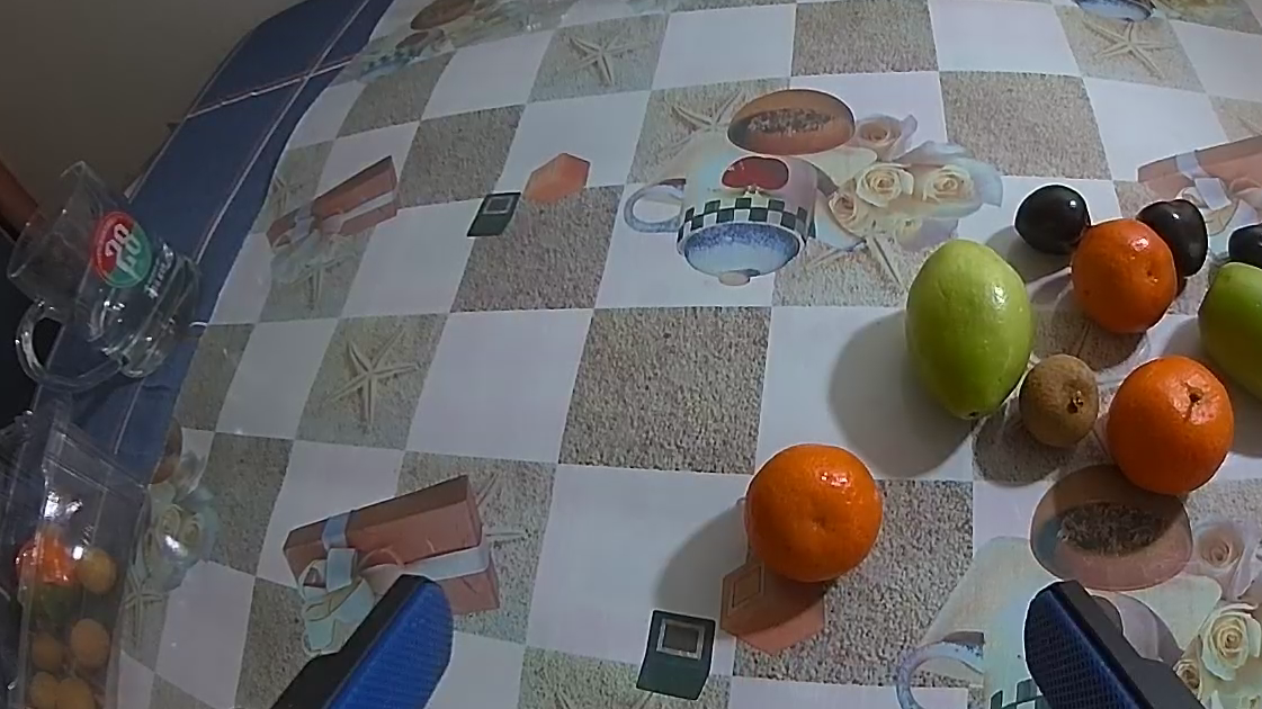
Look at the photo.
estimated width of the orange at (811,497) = 0.04 m
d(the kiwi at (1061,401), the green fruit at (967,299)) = 0.04 m
